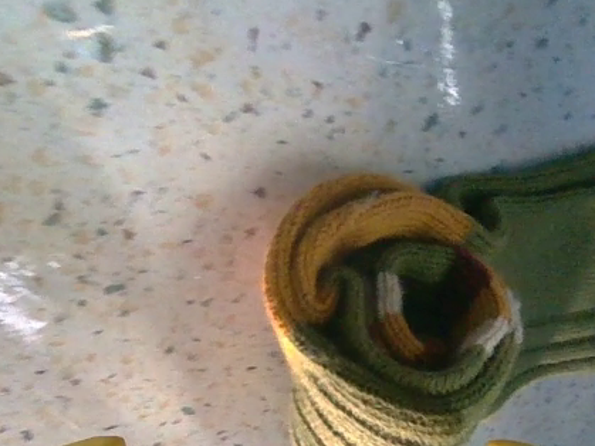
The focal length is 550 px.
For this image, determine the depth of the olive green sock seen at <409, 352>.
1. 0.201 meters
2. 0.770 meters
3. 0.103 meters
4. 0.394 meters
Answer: 3. 0.103 meters
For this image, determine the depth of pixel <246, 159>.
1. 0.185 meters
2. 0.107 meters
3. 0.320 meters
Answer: 2. 0.107 meters
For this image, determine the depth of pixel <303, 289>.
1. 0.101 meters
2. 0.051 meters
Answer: 1. 0.101 meters
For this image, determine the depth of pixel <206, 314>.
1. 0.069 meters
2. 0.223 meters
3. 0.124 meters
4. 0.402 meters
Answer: 3. 0.124 meters
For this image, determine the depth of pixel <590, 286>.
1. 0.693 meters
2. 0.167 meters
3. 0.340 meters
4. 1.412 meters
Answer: 2. 0.167 meters
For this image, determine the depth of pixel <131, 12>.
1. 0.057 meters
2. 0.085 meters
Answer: 2. 0.085 meters
